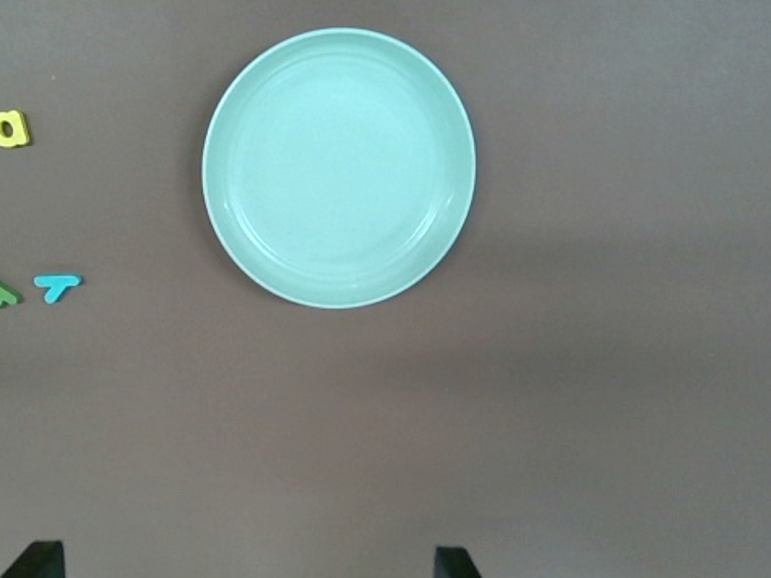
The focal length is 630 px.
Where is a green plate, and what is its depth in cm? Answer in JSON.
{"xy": [341, 168], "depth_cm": 47.3}
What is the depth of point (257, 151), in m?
0.47
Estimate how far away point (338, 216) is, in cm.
48.6
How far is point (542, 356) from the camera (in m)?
0.54
